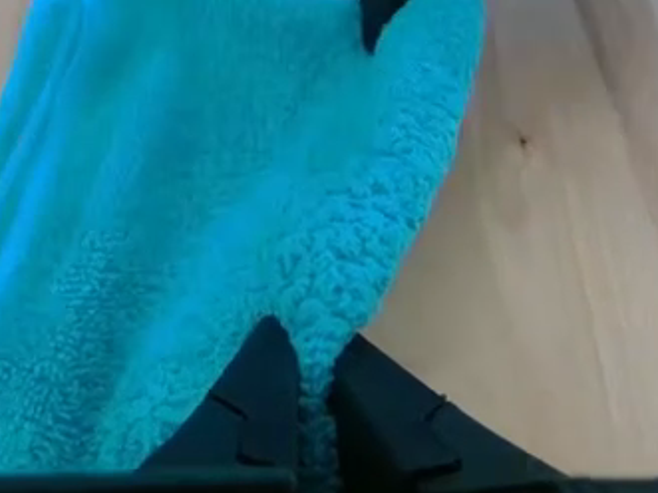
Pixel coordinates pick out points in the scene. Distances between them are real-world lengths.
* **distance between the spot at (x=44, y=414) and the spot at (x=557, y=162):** 15 cm
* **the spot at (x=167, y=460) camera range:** 6 cm
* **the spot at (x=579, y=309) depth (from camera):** 18 cm
